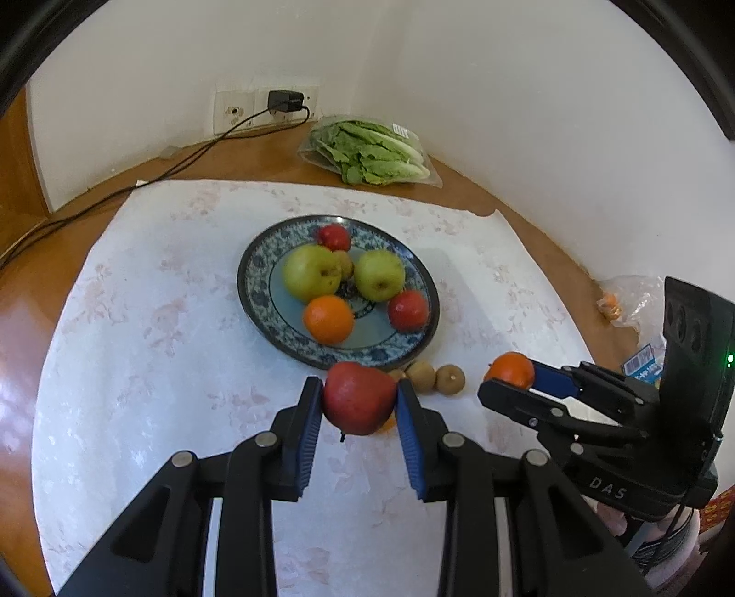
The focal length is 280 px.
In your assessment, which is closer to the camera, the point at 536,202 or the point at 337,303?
the point at 337,303

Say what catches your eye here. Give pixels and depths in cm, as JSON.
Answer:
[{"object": "plate", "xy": [257, 262], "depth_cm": 22.9}, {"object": "desk", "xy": [138, 322], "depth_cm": 17.4}, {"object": "lettuce", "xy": [372, 152], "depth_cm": 37.9}, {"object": "red apple", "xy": [359, 396], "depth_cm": 10.4}, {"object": "cloth", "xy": [138, 368], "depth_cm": 15.5}, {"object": "wall socket", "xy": [263, 90], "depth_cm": 40.4}]

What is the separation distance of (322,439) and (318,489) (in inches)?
1.32

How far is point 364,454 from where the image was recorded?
0.558 ft

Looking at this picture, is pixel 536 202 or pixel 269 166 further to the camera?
pixel 536 202

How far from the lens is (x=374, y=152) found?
14.97 inches

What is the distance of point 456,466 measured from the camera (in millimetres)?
67

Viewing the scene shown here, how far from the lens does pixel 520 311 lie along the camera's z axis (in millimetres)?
307

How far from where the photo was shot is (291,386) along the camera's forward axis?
18.5cm

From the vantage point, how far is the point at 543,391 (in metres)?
0.152

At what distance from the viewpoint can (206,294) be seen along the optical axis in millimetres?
209

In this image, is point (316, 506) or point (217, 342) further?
point (217, 342)

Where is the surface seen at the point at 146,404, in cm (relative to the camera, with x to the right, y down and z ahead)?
(-14.1, 6.1, 14.3)

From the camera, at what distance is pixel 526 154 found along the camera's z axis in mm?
462

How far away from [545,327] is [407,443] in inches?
12.27

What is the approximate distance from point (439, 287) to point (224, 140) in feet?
1.484

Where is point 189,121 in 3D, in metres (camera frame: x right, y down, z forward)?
(-0.290, -0.336, 0.338)

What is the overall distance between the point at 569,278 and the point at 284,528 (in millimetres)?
601
